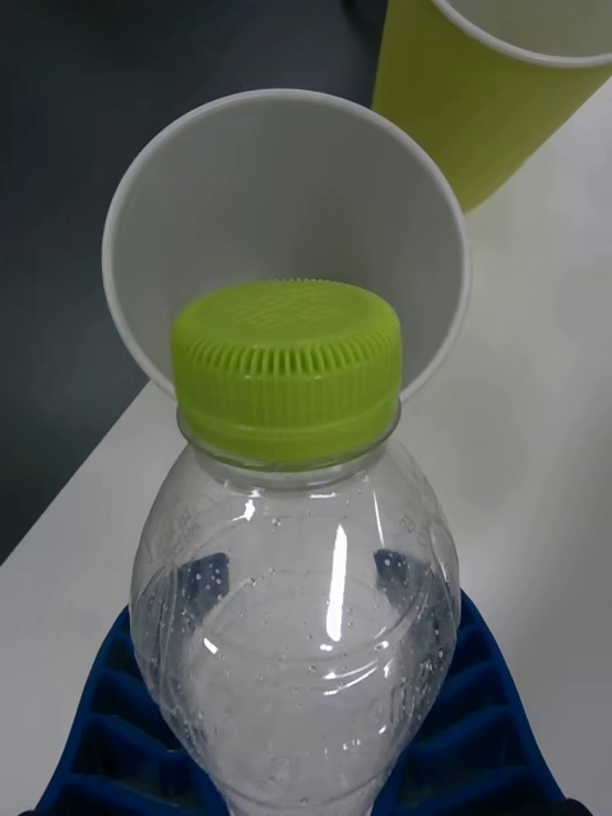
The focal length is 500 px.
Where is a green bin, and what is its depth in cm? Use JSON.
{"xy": [490, 109], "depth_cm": 36.7}
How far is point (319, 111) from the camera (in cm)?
30.3
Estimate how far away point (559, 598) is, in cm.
49.8
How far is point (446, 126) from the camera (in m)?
0.403
